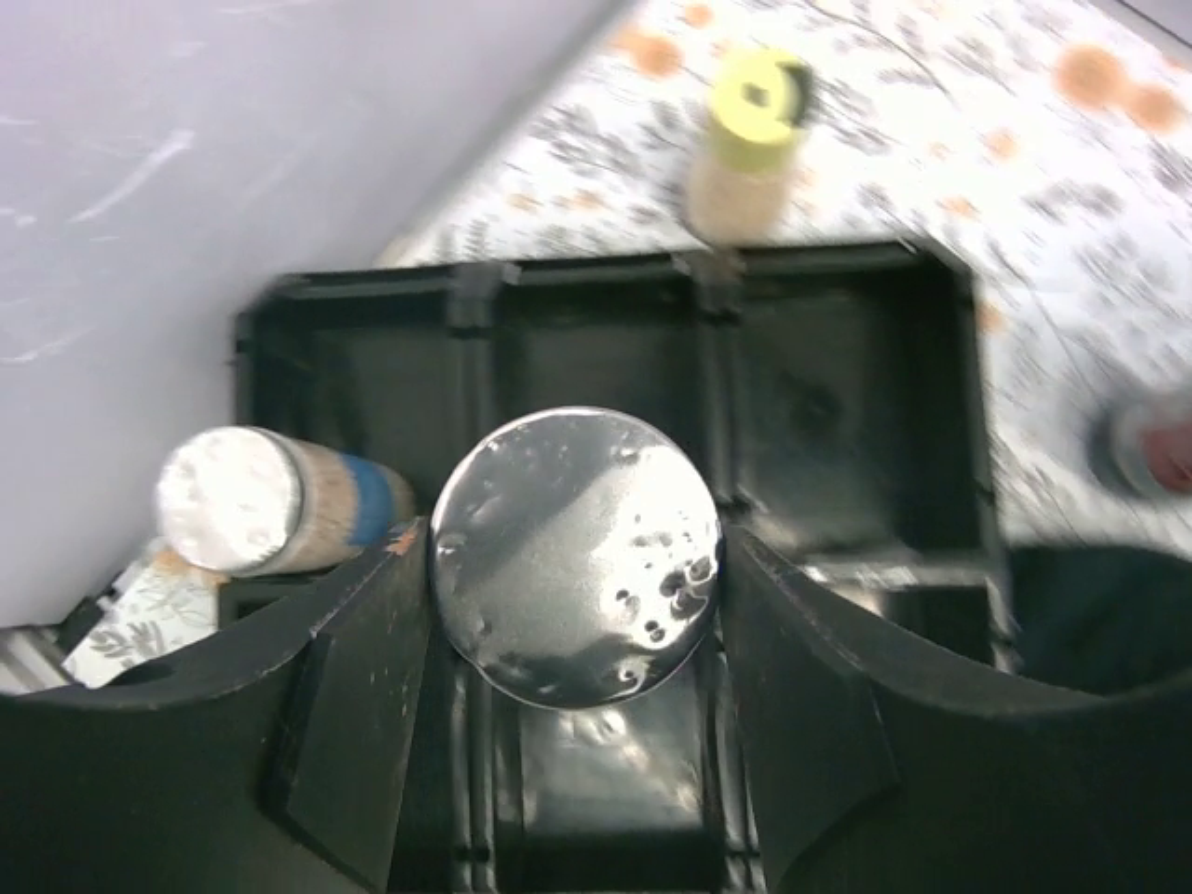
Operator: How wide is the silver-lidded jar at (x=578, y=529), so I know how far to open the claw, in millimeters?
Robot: I'd estimate 55 millimeters.
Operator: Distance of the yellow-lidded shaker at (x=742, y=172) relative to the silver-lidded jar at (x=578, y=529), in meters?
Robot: Somewhere around 0.271 meters.
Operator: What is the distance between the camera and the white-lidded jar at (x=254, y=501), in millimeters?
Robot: The camera is 275 millimeters from the white-lidded jar at (x=254, y=501).
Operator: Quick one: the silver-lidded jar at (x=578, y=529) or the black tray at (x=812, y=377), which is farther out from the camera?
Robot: The black tray, I'd say.
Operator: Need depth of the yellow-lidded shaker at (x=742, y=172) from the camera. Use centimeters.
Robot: About 35.1 centimeters from the camera.
